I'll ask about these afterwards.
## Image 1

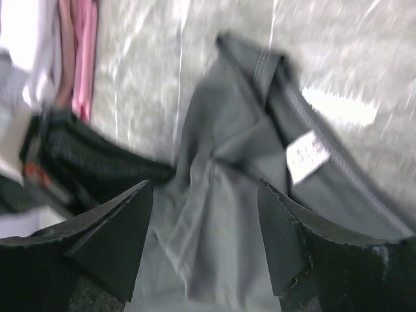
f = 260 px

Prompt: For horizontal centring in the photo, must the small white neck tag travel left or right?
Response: left

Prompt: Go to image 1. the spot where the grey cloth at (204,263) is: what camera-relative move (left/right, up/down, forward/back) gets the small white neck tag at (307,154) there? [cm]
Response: 7.5 to the left, 10.8 down and 7.3 forward

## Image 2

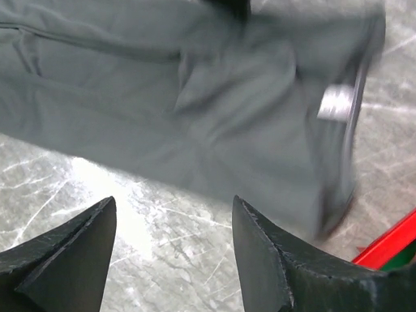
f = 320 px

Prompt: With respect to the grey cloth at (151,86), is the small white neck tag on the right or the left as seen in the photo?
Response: right

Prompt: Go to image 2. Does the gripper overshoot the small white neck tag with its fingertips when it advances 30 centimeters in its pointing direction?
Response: yep

